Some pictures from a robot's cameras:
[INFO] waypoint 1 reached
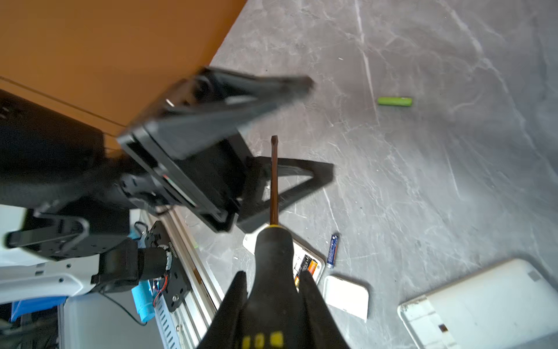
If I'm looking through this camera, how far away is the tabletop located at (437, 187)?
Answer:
0.243 m
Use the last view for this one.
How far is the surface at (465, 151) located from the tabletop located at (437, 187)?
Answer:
0.050 m
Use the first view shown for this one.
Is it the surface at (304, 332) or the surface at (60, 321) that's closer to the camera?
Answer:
The surface at (304, 332)
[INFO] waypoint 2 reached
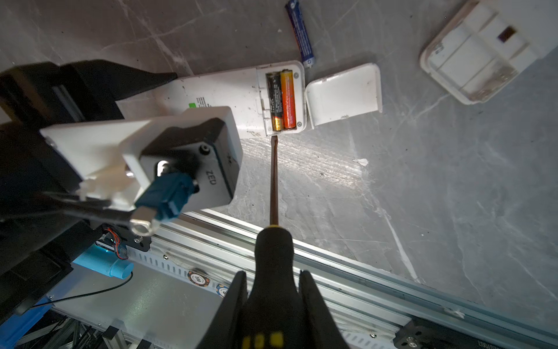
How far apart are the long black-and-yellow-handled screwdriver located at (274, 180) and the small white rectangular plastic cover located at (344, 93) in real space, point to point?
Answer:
0.091 m
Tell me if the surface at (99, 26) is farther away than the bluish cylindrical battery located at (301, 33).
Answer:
Yes
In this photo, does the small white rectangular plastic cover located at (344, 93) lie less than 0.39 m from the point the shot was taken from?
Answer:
Yes
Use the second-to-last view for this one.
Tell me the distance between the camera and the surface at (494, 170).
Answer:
0.221 m
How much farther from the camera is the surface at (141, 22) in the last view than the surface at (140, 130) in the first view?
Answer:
0.080 m
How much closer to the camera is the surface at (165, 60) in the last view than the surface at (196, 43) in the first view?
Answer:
0.364 m
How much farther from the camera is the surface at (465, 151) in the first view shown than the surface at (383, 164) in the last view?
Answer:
0.055 m
